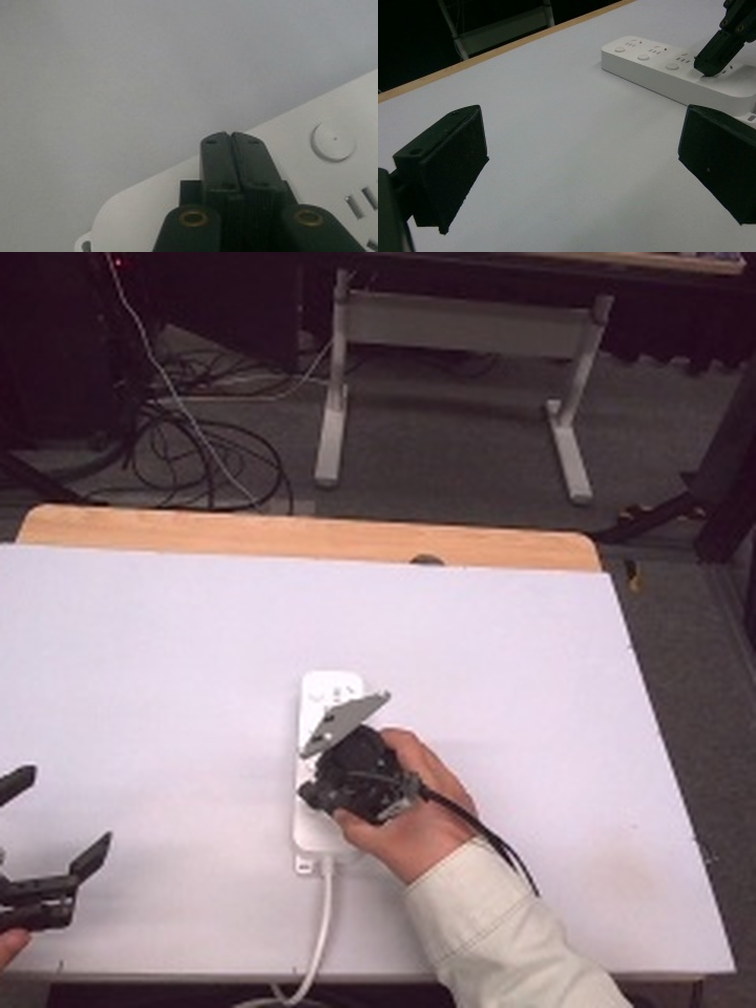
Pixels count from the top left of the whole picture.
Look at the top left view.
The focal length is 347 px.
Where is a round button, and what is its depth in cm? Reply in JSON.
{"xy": [334, 141], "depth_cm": 11.5}
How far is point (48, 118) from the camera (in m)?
0.156
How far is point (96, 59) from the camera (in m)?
0.165
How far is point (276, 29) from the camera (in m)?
0.168
